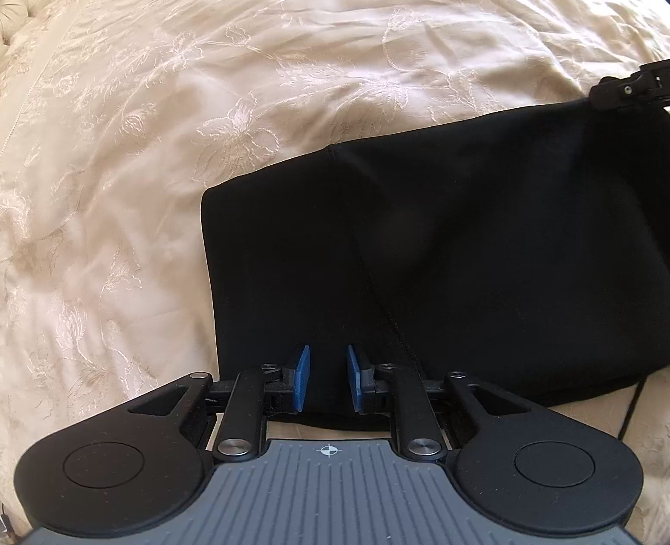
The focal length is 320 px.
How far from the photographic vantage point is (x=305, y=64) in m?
0.204

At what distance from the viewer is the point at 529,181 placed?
0.140 meters

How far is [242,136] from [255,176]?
4.4 cm

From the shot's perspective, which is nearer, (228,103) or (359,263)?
(359,263)

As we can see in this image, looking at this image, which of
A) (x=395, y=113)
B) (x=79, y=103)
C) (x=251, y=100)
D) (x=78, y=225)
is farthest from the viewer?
(x=79, y=103)

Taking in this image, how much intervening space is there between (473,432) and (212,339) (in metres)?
0.163

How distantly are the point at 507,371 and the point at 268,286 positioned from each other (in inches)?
5.07

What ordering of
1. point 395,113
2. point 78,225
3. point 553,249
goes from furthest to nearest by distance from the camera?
point 78,225 → point 395,113 → point 553,249

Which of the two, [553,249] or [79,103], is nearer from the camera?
[553,249]

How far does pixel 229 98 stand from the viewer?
20.9cm

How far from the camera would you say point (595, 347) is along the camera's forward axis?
0.416 feet

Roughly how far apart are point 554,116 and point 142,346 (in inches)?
11.95

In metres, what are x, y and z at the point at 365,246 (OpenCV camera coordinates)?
(0.015, -0.013, 0.159)

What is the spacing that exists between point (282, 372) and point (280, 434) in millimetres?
67

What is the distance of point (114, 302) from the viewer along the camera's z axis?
0.208 m

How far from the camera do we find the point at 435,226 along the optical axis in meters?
0.150

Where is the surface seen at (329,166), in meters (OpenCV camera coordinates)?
(-0.003, -0.058, 0.168)

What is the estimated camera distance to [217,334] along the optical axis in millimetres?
166

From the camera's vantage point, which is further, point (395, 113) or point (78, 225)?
point (78, 225)

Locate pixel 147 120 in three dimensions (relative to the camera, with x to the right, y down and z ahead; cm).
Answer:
(-16.6, -13.7, 22.7)

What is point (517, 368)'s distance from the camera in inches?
5.34

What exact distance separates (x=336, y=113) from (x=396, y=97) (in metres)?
0.041

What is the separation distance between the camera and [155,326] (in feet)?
0.641
